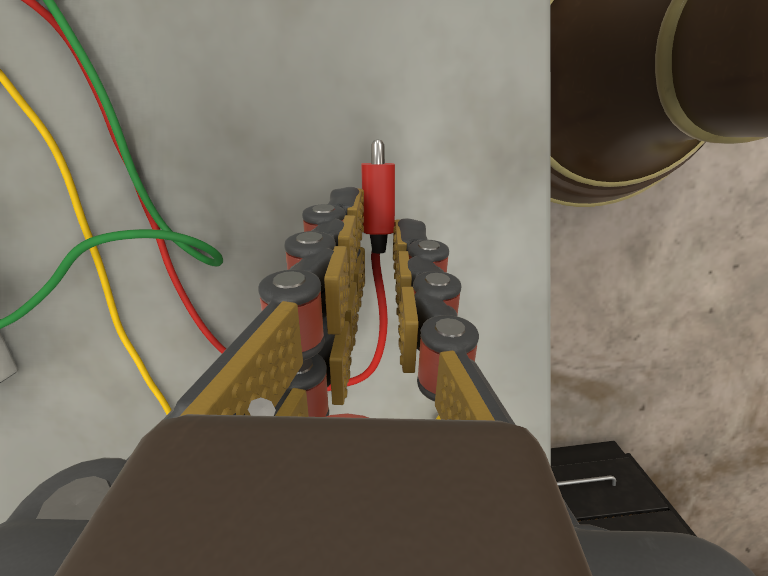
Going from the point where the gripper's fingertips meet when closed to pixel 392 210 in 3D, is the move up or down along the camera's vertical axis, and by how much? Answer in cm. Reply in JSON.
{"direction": "up", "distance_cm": 2.0}

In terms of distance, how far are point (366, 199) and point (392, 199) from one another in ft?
0.035

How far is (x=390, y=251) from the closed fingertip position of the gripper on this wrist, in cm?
8.0

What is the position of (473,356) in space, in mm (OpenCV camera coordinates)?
(23, 17, 108)

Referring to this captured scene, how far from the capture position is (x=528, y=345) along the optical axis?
0.271 metres

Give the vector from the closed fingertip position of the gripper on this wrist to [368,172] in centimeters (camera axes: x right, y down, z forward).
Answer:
(-0.4, -3.4, 0.0)

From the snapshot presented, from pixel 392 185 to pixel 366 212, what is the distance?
1.5 centimetres

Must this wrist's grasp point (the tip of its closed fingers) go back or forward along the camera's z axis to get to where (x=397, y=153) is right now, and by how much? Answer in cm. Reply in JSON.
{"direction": "forward", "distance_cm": 6.1}

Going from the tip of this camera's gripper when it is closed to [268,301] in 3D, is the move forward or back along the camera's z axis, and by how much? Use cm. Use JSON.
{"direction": "back", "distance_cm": 7.1}

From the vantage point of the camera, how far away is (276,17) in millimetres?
207

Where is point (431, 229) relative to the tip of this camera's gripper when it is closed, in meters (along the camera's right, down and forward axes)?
(0.030, -0.021, 0.076)

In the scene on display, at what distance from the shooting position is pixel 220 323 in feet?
0.856

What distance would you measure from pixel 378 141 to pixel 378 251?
4.5 cm

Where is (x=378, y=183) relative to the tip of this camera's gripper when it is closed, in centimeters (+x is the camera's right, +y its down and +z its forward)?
(0.0, -2.9, 0.1)

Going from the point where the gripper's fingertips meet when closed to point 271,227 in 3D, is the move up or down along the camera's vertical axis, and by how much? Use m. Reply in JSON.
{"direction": "up", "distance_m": 0.022}

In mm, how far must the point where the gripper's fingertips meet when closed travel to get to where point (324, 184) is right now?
85

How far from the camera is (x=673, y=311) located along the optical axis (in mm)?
1234

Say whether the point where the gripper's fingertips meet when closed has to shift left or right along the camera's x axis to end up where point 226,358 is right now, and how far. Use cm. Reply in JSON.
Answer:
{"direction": "left", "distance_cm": 2.6}

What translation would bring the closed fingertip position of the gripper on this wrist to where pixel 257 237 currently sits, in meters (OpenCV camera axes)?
(-0.070, -0.017, 0.075)

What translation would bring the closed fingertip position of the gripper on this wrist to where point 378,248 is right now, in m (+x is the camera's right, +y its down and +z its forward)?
(0.000, -0.005, 0.014)
